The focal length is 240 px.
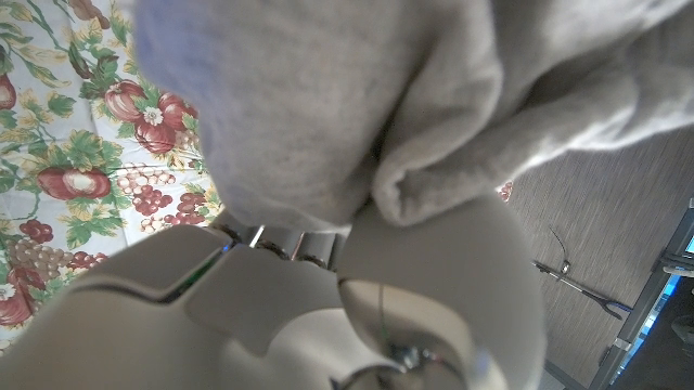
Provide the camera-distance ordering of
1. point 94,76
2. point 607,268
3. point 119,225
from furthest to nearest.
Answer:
point 607,268 → point 119,225 → point 94,76

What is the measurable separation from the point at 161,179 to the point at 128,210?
0.082 meters

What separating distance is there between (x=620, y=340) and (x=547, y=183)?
0.932 meters

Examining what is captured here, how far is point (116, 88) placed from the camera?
1.433ft

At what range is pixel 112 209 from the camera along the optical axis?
473 millimetres

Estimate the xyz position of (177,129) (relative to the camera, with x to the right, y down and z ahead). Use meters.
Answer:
(-0.341, -0.136, 0.497)

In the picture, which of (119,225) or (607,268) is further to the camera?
(607,268)

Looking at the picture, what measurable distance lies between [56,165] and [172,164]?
0.555 ft

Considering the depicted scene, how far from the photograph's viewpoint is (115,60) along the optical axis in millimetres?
429

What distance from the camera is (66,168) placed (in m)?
0.430

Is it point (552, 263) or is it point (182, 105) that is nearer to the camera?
point (182, 105)

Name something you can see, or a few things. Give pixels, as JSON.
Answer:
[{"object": "grey shirt", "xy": [358, 98]}]

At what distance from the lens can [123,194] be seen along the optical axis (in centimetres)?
47.5

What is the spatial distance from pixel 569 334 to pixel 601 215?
2.460 feet

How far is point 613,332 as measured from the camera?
4.679 ft

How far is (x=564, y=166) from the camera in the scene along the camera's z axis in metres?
1.622

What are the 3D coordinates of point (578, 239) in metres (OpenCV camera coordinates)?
(1.528, 0.235, 1.553)

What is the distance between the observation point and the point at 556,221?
1.648m
